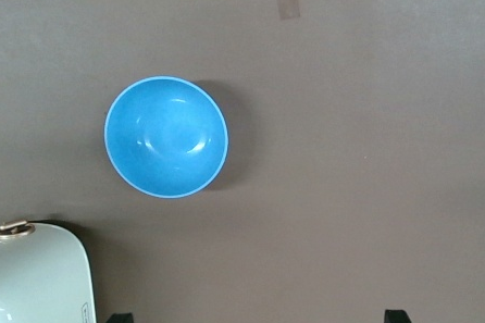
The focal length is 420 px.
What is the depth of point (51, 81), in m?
0.498
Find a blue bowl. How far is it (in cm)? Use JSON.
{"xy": [165, 133], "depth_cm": 50.2}
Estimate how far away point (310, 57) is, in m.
0.493
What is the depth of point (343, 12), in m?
0.482
